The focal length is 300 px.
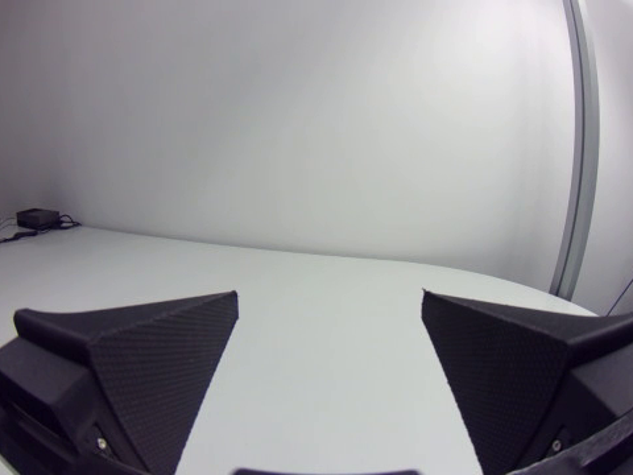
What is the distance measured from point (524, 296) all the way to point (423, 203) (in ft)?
1.17

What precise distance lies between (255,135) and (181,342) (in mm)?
754

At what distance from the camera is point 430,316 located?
10.3 centimetres

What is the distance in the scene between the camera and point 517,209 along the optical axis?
28.73 inches

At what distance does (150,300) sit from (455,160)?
77.5 cm

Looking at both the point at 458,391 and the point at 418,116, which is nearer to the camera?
the point at 458,391

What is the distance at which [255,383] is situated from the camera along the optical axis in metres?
0.32

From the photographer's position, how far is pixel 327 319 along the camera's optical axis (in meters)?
0.47

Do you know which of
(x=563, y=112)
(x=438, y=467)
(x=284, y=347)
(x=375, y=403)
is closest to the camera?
(x=438, y=467)

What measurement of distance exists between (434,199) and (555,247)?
0.48m

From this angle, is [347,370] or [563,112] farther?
[563,112]

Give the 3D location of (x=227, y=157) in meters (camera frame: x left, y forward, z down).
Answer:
(0.246, 0.778, -0.215)

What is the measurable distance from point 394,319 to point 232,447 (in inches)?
13.20

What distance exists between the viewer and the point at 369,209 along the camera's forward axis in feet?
2.55

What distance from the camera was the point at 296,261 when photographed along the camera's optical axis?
2.410ft

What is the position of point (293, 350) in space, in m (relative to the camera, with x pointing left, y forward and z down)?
(0.032, 0.387, 0.153)

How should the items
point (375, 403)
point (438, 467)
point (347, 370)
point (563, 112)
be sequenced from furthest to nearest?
point (563, 112) → point (347, 370) → point (375, 403) → point (438, 467)

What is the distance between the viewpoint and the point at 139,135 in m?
0.78

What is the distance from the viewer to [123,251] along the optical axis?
0.70 metres

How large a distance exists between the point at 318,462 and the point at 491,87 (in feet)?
2.91

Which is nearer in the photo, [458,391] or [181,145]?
[458,391]

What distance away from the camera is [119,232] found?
855 mm

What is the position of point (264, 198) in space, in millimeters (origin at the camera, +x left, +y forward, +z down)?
(141, 799, -104)
